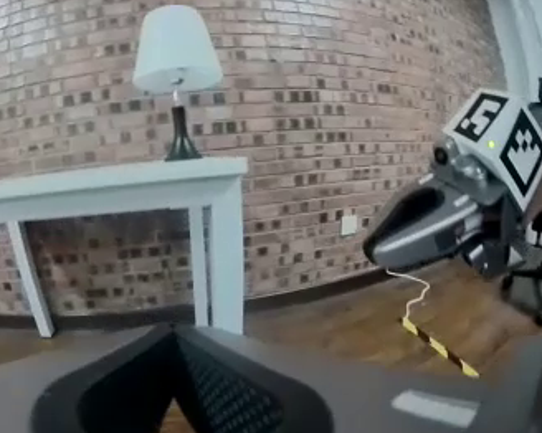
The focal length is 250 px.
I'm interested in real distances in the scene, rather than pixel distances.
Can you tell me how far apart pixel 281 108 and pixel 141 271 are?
0.932 meters

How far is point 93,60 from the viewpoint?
26.75 inches

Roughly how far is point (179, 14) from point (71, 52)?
614 millimetres

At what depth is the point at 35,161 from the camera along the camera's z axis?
656mm

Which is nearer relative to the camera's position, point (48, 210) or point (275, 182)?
point (48, 210)

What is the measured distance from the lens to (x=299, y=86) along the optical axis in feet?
3.526

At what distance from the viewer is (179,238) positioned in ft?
3.235

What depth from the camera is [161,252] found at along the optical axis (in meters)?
0.965

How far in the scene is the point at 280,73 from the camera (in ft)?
3.357

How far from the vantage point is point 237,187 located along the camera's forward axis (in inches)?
16.10

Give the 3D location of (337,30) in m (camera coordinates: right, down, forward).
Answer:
(0.392, -0.878, 1.111)

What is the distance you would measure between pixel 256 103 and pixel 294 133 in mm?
213

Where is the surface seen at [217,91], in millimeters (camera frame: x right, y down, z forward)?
(-187, -501, 923)

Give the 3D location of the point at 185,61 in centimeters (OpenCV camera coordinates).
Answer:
(-15.0, -31.5, 43.2)

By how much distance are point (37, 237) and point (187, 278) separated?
69.2 cm

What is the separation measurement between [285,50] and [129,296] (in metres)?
1.296

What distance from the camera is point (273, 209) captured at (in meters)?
1.137

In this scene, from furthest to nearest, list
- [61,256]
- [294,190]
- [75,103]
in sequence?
[294,190] > [61,256] > [75,103]

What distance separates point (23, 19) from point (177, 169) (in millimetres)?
1097

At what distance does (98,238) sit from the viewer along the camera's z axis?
0.838 metres

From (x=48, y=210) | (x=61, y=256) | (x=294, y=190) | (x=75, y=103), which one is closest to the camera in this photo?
(x=48, y=210)

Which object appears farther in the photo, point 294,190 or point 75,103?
point 294,190

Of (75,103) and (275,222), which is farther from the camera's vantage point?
(275,222)
